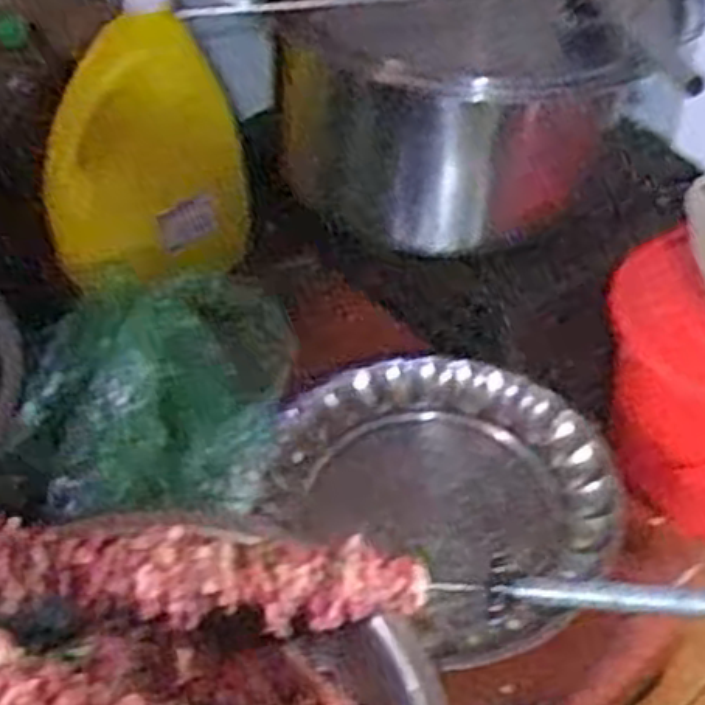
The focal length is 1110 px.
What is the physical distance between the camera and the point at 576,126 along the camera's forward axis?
1004 millimetres

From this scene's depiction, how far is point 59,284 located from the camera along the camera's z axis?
3.625 ft

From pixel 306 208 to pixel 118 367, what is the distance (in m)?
0.298

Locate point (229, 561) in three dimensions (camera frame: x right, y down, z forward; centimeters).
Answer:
(-8.3, 14.2, 75.8)

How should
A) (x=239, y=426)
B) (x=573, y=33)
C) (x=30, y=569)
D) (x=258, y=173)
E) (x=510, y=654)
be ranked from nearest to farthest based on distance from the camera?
(x=30, y=569)
(x=510, y=654)
(x=239, y=426)
(x=573, y=33)
(x=258, y=173)

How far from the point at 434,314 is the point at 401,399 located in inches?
7.95

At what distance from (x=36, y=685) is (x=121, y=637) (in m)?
0.220

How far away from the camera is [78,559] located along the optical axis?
0.748 meters

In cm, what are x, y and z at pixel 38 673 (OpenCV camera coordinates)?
(-16.8, 17.2, 60.2)

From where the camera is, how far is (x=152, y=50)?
3.236 feet

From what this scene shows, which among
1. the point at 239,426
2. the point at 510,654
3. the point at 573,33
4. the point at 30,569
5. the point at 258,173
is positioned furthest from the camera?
the point at 258,173

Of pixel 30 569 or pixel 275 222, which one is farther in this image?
pixel 275 222

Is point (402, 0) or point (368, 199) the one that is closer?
point (402, 0)

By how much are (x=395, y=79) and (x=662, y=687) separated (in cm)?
60.6

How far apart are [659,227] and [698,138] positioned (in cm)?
44.6

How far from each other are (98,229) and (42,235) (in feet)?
0.232

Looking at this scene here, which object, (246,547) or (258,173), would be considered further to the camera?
(258,173)

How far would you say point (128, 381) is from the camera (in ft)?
3.109

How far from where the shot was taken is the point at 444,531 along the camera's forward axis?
0.975m

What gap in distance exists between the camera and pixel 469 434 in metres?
1.024

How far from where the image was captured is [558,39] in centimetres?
104.6

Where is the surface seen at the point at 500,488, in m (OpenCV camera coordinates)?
(0.132, 0.121, 0.982)

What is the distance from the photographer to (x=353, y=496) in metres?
0.979
